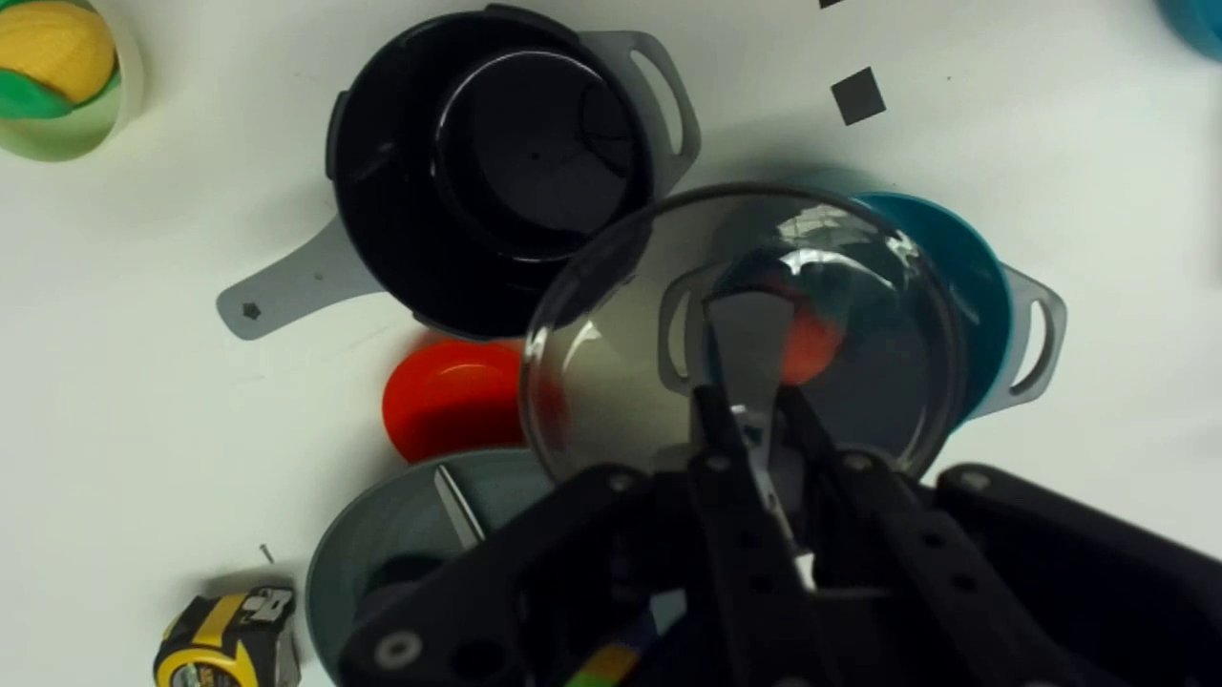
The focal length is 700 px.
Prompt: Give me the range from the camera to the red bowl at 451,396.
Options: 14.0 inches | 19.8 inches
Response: 14.0 inches

